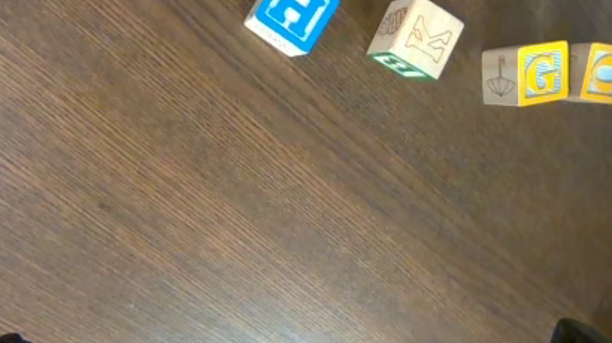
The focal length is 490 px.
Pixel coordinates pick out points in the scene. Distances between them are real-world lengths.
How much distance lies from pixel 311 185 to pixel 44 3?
0.158 metres

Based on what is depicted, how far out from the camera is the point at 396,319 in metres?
0.300

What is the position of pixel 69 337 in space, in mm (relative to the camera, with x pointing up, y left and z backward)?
(-88, 125, -246)

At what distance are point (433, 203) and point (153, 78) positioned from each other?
173 millimetres

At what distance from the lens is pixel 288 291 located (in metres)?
0.276

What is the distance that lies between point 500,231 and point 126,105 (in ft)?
0.767

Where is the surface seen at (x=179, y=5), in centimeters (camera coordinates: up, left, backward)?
(8.0, 6.1, -23.3)

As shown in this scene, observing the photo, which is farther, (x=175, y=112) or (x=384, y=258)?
(x=384, y=258)

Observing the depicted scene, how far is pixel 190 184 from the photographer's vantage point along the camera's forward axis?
9.84 inches

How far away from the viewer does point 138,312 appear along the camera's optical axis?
25.4cm

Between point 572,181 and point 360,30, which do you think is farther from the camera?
point 572,181

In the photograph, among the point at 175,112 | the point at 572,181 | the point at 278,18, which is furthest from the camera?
the point at 572,181

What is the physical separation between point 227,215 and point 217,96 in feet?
0.207

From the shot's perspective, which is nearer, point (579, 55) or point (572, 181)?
point (579, 55)

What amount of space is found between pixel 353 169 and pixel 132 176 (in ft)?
0.390

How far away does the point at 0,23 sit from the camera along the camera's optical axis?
21.3 centimetres

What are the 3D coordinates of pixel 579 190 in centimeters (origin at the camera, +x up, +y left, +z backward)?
(-1.2, -17.5, -32.0)

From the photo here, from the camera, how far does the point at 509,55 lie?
261 mm

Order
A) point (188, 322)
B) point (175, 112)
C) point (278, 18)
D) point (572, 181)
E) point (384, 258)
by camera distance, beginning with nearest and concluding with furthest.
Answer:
point (278, 18) < point (175, 112) < point (188, 322) < point (384, 258) < point (572, 181)

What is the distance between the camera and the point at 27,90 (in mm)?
221

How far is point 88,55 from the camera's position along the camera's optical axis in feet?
0.740

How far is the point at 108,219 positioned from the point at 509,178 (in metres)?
0.235

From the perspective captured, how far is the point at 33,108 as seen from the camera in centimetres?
22.3
